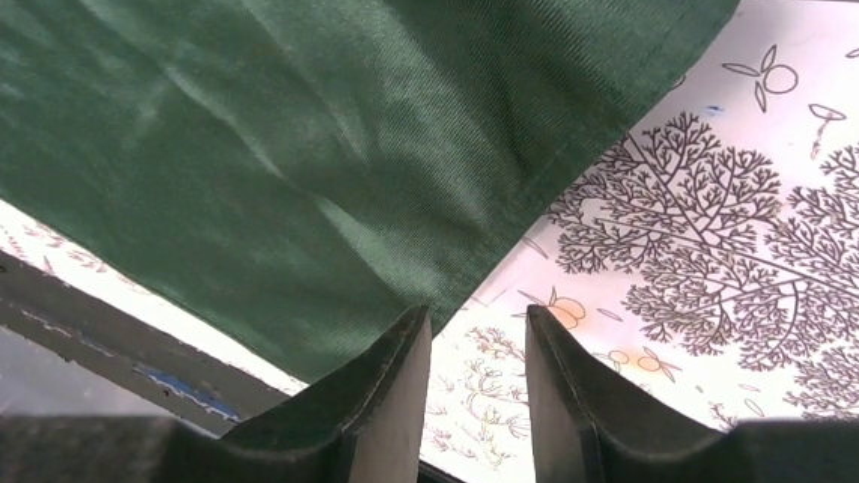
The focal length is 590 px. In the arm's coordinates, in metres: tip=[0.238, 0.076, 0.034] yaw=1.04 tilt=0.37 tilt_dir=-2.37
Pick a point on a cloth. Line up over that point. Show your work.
Cloth: at (298, 100)
Spot straight below the gripper: (506, 258)
Gap right in the picture ≈ -0.058 m
Gap up in the picture ≈ 0.038 m
Picture right, in the arm's axes = (cos(yaw), sin(yaw)) = (cos(1.04), sin(1.04)) = (0.506, 0.862)
Picture up, in the arm's axes = (-sin(yaw), cos(yaw)) = (-0.862, 0.506)
Move = gap right × picture right + gap up × picture up = -0.058 × (0.506, 0.862) + 0.038 × (-0.862, 0.506) = (-0.062, -0.031) m
New position = tip + move = (0.238, 0.076) + (-0.062, -0.031) = (0.176, 0.045) m
Length of the move = √((-0.062)² + (-0.031)²) = 0.069 m
Lined up before moving (within 0.02 m)? 0.069 ≥ 0.02, so no
